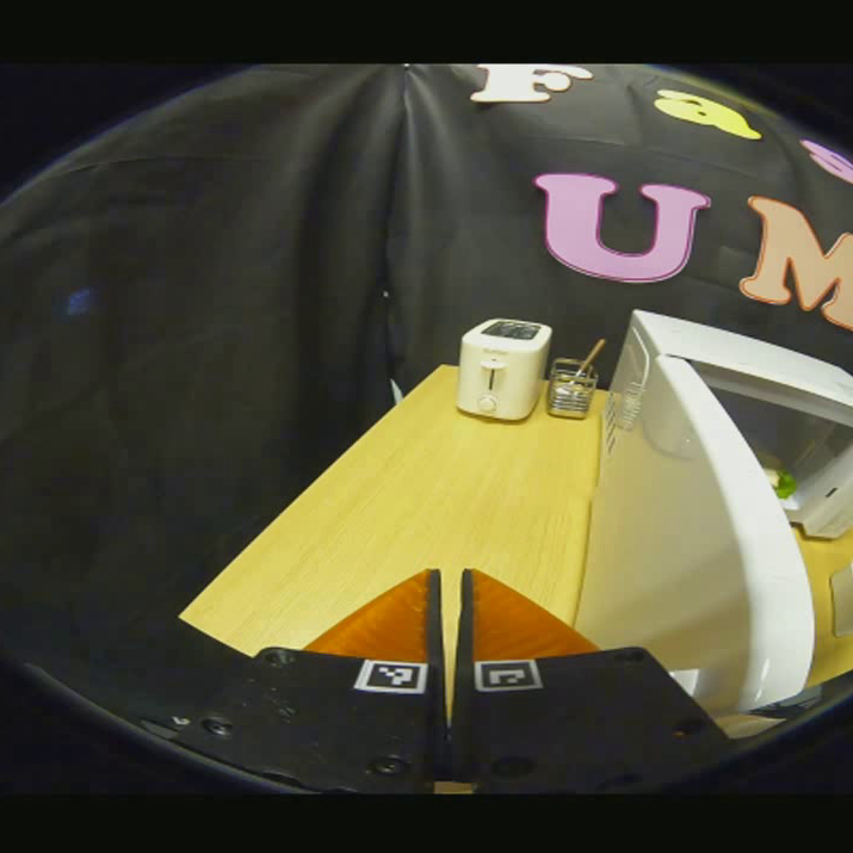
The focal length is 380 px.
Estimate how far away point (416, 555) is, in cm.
36.6
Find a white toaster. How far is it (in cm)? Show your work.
Location: (502, 359)
Edge pixels: (459, 362), (543, 375)
Size in the image = √((543 − 459)² + (375 − 362)²) = 85 px
Real size ≈ 13.2 cm
Depth = focal length × real size ÷ size in the image = 380 × 13.2 ÷ 85 = 59.0 cm
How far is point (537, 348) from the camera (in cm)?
55.0
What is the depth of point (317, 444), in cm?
69.0
